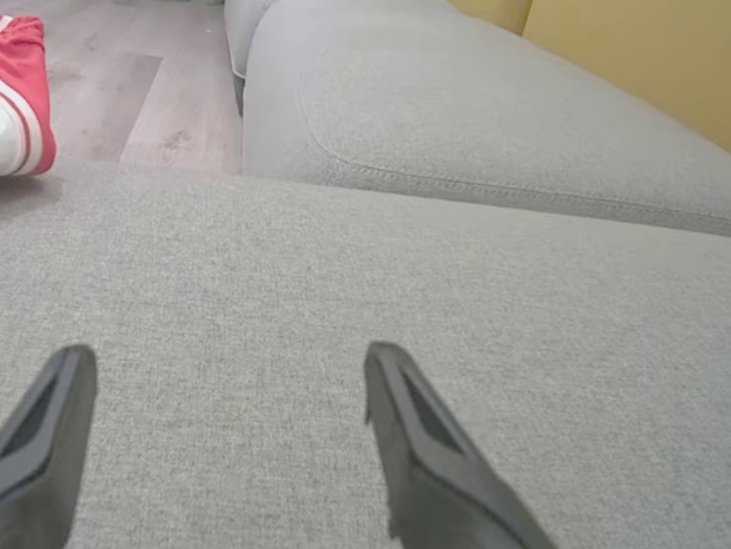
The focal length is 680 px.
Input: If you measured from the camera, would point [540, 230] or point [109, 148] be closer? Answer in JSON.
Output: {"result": "point [540, 230]"}
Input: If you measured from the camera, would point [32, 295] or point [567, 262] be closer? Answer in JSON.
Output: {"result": "point [32, 295]"}
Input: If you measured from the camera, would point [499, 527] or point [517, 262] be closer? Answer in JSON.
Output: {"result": "point [499, 527]"}
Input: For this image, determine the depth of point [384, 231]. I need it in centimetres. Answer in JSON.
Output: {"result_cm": 38.5}
